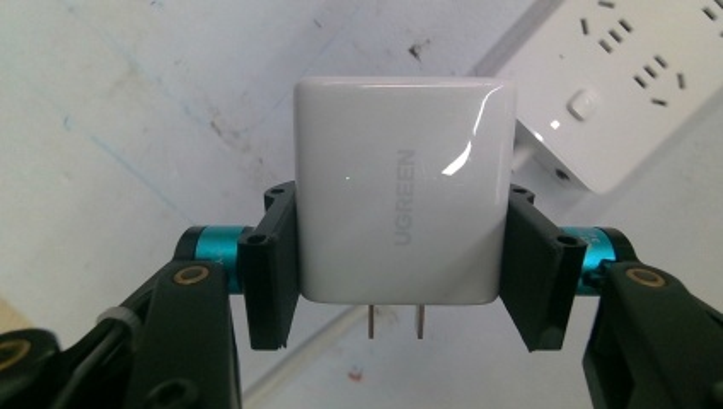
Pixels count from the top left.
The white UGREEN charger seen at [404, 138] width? about 50 millimetres
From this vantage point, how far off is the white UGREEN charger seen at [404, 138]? about 83 millimetres
